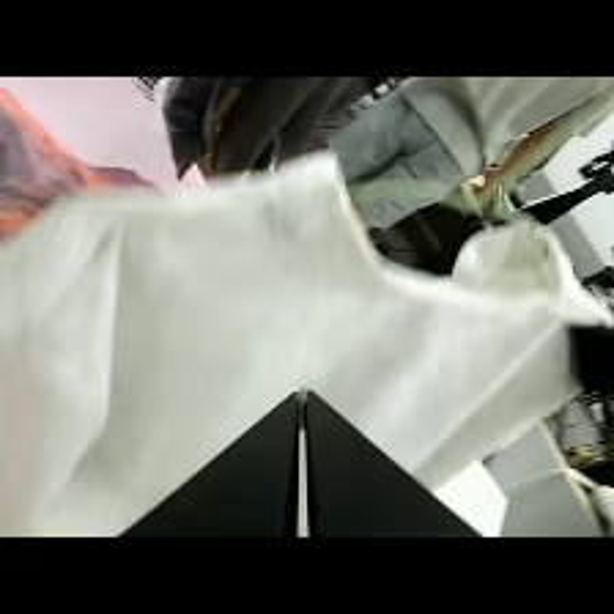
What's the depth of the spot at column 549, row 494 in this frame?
1.47 m.
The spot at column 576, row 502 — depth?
1.48 m.
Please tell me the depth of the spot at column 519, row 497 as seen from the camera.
1.42 m.
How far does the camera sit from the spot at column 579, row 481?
1.54 m.
